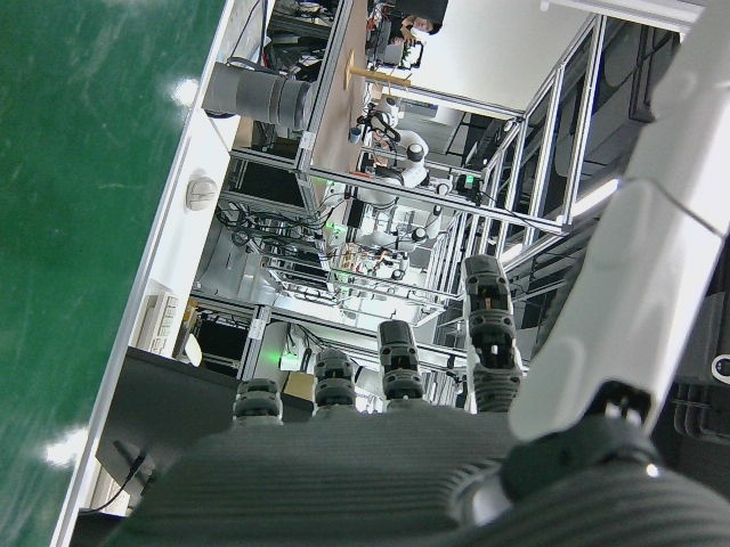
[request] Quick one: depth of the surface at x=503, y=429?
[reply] 8.8 cm
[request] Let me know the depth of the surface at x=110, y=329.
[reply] 23.2 cm
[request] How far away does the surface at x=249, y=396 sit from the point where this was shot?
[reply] 19.9 cm
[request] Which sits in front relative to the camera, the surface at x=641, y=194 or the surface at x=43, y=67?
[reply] the surface at x=641, y=194
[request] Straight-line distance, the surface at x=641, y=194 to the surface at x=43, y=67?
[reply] 16.0 cm
